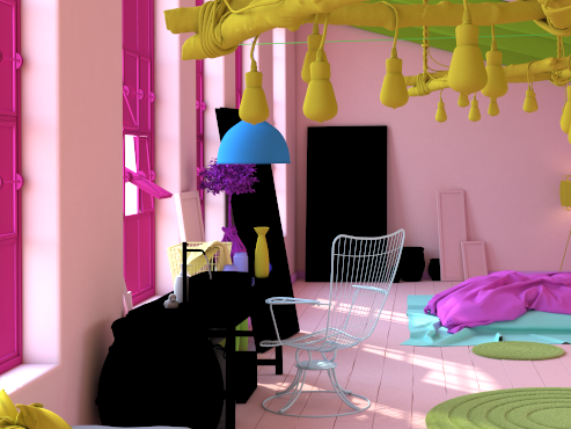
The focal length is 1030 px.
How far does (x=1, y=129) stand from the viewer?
197 inches

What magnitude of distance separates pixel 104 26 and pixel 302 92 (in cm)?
905

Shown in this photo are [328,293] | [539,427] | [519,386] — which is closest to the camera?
[539,427]

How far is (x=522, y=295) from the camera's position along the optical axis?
10.1 m

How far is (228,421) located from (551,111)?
9.53 meters

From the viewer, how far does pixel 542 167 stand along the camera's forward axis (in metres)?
14.4

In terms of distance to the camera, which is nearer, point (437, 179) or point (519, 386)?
point (519, 386)

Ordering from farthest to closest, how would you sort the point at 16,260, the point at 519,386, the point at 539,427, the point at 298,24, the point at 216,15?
the point at 519,386
the point at 539,427
the point at 16,260
the point at 216,15
the point at 298,24

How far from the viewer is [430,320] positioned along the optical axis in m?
10.9

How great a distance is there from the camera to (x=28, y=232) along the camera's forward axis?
17.1 ft

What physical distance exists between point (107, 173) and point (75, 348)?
41.6 inches

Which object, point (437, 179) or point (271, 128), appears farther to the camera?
point (437, 179)

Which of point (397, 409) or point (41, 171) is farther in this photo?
point (397, 409)

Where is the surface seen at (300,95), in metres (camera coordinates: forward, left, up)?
(14.81, -0.22, 1.72)

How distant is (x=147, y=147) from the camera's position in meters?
7.68

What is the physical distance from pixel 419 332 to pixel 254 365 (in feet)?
8.53

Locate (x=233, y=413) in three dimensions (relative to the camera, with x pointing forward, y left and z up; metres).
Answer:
(6.19, 0.31, -1.17)

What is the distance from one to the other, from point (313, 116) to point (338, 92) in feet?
39.1

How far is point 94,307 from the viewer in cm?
575

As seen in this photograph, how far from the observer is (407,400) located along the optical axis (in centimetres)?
736

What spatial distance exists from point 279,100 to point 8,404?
9.84 meters

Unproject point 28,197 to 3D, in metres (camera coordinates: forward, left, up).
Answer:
(5.22, 1.28, 0.09)

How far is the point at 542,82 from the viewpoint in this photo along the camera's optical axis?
47.1 feet
